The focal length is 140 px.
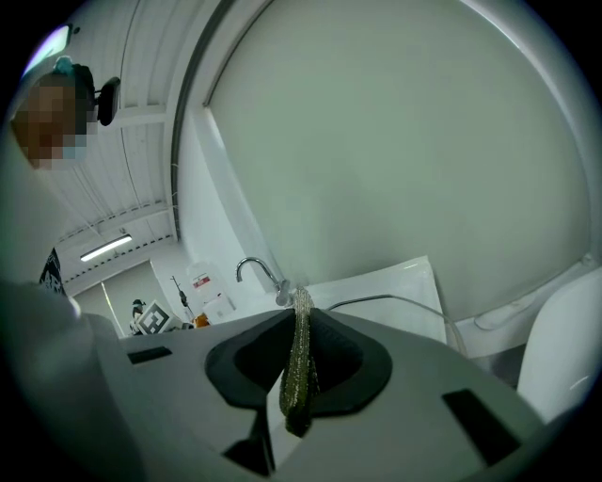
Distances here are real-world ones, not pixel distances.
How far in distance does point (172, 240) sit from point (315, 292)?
4629 mm

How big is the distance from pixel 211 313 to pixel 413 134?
81.73 inches

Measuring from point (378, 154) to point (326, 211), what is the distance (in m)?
0.286

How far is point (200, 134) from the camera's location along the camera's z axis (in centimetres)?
83.0

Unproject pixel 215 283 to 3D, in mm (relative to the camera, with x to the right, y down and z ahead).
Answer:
(-1030, 529, 1490)

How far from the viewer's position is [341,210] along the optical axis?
1.755 ft

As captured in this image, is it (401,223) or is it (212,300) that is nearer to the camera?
(401,223)

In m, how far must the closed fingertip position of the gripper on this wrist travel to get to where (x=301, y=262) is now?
0.655

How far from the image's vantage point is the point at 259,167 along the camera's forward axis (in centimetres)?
74.5

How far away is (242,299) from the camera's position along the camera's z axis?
118.4 cm

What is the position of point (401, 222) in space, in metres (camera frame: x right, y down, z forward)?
(0.326, -0.055, 0.416)

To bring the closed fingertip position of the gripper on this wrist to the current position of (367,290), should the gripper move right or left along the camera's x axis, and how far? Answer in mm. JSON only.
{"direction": "right", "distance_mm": 186}

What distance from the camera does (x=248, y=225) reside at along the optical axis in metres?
0.876

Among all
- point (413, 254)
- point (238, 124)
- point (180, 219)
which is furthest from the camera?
point (180, 219)

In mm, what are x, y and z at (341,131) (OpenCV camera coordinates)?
(141, -391, 434)

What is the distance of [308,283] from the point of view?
0.780 m

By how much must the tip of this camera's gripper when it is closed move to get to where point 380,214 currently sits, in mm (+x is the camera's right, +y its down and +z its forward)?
(274, -139, 345)

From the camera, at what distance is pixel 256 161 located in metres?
0.745

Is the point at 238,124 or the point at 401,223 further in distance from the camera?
the point at 238,124

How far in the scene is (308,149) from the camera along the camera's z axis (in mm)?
538

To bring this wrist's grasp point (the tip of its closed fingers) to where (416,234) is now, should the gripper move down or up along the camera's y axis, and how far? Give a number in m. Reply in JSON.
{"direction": "up", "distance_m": 0.067}

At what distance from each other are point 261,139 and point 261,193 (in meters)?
0.305

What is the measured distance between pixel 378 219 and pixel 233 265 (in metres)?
0.978

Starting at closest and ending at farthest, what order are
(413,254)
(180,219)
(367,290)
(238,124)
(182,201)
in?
(367,290), (413,254), (238,124), (182,201), (180,219)

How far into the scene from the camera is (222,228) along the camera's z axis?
2.969ft

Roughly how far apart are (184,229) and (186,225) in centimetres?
42.2

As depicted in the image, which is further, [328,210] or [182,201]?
[182,201]
